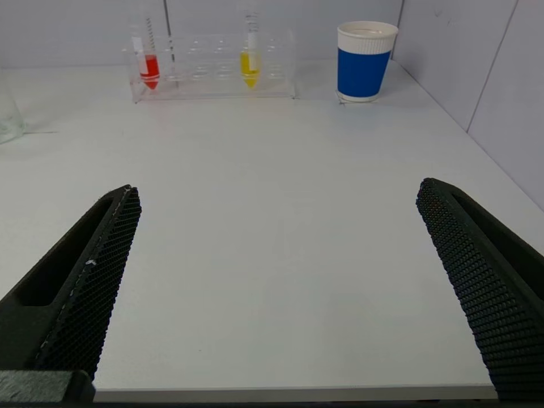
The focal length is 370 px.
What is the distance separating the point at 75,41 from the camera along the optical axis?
0.635 metres

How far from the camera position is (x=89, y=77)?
61.1 cm

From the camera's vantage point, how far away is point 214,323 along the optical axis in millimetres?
240

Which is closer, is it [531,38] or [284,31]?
[531,38]

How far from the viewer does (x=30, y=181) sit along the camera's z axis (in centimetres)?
36.8

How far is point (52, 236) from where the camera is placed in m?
0.302

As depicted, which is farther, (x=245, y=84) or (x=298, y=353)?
(x=245, y=84)

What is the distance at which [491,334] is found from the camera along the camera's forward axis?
8.7 centimetres

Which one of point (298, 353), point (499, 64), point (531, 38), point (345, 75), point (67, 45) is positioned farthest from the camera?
point (67, 45)

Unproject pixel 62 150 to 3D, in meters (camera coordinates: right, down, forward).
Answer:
(-0.245, -0.063, 0.417)

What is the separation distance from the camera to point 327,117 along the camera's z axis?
1.597 feet

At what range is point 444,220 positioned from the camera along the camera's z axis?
0.110 m

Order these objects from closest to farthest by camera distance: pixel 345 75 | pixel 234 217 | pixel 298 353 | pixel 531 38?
pixel 298 353 < pixel 234 217 < pixel 531 38 < pixel 345 75

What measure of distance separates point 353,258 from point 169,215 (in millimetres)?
163

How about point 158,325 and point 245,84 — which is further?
point 245,84

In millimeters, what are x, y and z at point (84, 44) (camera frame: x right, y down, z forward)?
(-335, -285, 639)

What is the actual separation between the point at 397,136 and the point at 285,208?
193 mm

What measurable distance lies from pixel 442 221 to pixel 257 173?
282 millimetres

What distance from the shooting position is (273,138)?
0.441 metres

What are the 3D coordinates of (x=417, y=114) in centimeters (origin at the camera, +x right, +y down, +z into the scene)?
(19.0, -11.6, 49.4)

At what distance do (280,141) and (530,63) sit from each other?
0.249 metres

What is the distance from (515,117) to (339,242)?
0.747 feet

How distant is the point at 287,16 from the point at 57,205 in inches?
19.47
